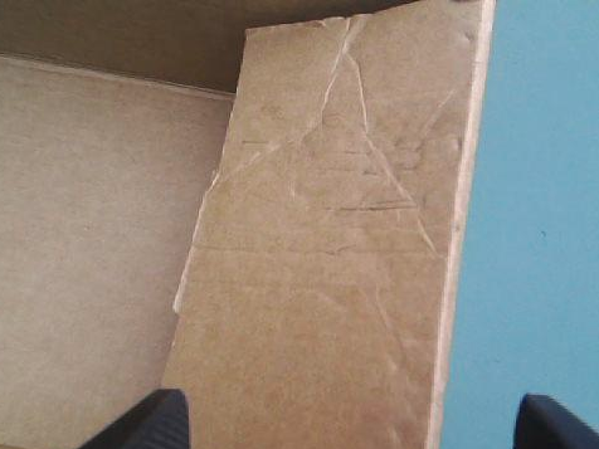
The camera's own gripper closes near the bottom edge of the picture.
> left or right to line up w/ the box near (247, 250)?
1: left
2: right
1
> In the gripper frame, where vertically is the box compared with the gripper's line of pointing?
up by 1.0 centimetres
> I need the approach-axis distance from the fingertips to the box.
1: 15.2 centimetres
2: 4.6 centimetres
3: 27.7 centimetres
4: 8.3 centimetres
4
